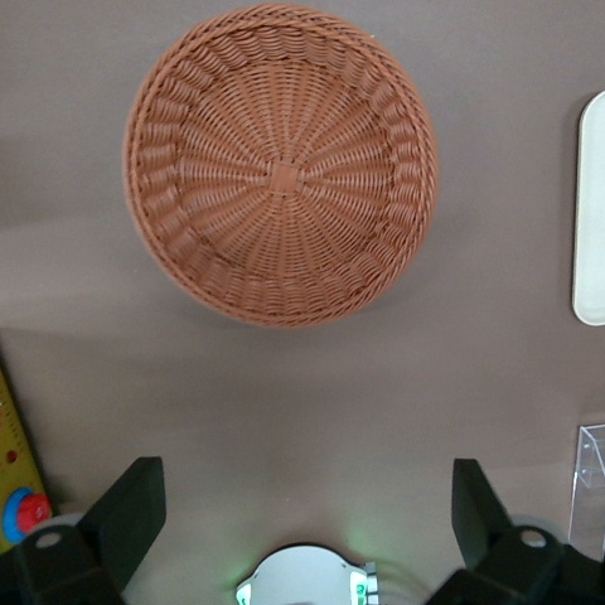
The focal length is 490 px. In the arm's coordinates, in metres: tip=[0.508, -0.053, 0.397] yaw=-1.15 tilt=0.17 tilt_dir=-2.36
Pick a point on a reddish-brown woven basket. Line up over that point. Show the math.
Reddish-brown woven basket: at (282, 164)
Where the gripper would land: (312, 244)
Gap right in the picture ≈ -0.027 m
Gap up in the picture ≈ 0.083 m
Picture right, in the arm's axes = (cos(yaw), sin(yaw)) = (cos(-1.15), sin(-1.15)) = (0.408, -0.913)
Picture up, in the arm's axes = (-sin(yaw), cos(yaw)) = (0.913, 0.408)
Move = gap right × picture right + gap up × picture up = -0.027 × (0.408, -0.913) + 0.083 × (0.913, 0.408) = (0.065, 0.059) m
Goal = tip + move = (0.508, -0.053) + (0.065, 0.059) = (0.573, 0.006) m
Distance to move = √(0.065² + 0.059²) = 0.088 m
Lined up already (within 0.02 m)? 0.088 ≥ 0.02, so no
